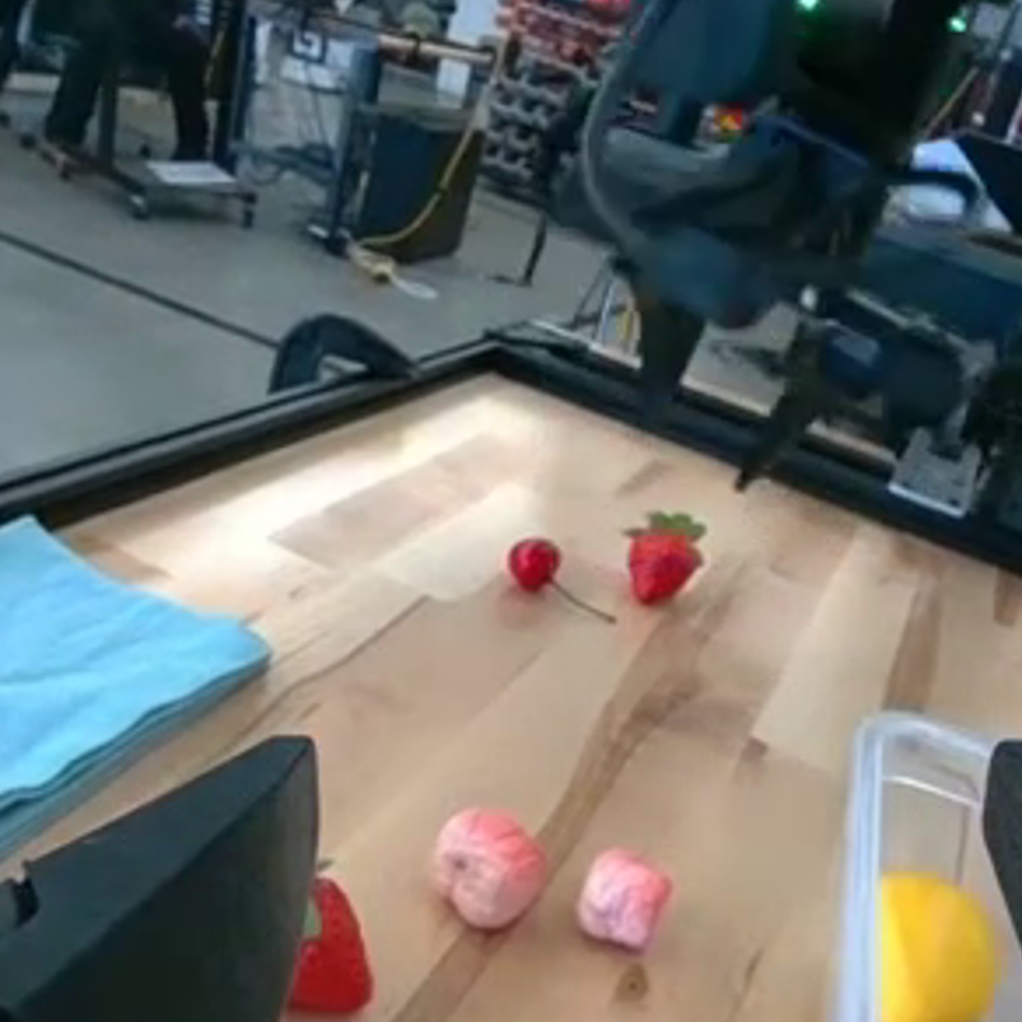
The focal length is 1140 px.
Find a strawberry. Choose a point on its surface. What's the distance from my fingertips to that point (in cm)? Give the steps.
Where the fingertips would meet: at (661, 789), depth ~ 11.0 cm
Strawberry: at (330, 992), depth ~ 27.8 cm
Forward = object depth - fingertip depth = 27.8 - 11.0 = 16.8 cm
Right of the fingertips ~ -6.6 cm
Down from the fingertips ~ 8.0 cm
Straight-line distance = sqrt(forward**2 + right**2 + down**2) = sqrt(16.8**2 + (-6.6)**2 + 8.0**2) = 19.7 cm
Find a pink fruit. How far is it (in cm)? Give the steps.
Location: (488, 869)
Edges: (445, 825), (527, 906)
Span in the image = sqrt((527 - 445)**2 + (906 - 825)**2) = 115 px
Actual span ~ 3.3 cm
Distance = focal length * actual span / span in the image = 1140 * 3.3 / 115 = 32.7 cm
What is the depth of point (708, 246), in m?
0.382
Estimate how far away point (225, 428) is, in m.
0.563
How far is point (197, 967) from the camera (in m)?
0.078
